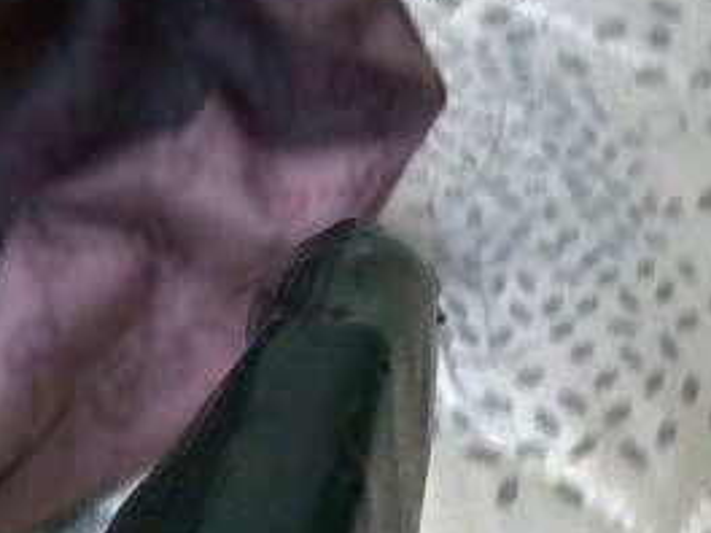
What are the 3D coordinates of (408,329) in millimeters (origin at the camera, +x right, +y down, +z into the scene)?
(4, 5, 91)

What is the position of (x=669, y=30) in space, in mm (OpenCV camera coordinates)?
(72, -54, 243)

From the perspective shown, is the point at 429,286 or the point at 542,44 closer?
the point at 429,286

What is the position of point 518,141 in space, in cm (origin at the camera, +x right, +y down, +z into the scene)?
(3.3, -2.5, 22.0)

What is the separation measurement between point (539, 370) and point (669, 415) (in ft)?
0.08

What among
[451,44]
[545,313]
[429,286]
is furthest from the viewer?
[451,44]

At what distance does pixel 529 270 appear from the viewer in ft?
0.65

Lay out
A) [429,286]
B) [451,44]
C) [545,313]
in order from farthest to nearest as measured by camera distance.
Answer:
1. [451,44]
2. [545,313]
3. [429,286]

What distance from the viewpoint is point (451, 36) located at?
0.787ft

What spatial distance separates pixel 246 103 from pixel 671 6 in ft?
0.42

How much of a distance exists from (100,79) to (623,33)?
132mm

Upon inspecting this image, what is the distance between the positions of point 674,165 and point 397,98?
0.08m

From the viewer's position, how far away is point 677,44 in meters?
0.24

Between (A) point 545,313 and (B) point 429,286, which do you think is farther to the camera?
(A) point 545,313

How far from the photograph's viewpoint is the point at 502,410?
0.591 feet

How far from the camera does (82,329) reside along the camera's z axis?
0.531ft

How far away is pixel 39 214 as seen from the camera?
0.504 feet

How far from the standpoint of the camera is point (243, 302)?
0.18m

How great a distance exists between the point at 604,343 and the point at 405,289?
0.331ft

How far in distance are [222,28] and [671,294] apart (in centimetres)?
9.3

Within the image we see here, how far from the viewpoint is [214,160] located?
6.46 inches

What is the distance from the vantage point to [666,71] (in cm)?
23.4
